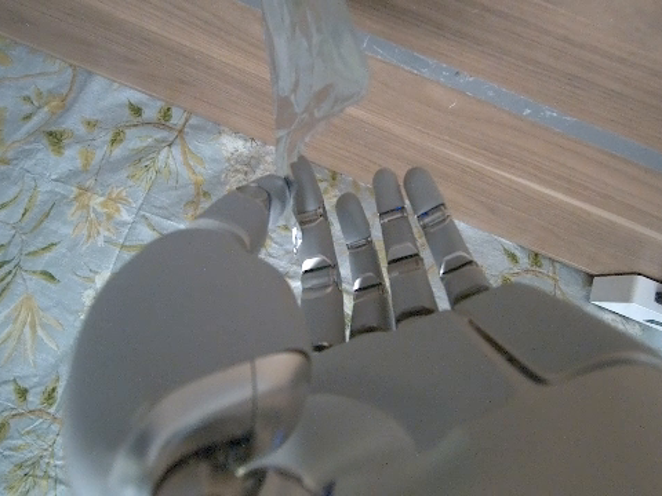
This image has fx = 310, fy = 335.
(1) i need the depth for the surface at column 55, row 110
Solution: roughly 50.0 centimeters
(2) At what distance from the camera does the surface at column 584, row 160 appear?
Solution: roughly 30.8 centimeters
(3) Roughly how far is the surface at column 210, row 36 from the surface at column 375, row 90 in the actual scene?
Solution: roughly 18.5 centimeters
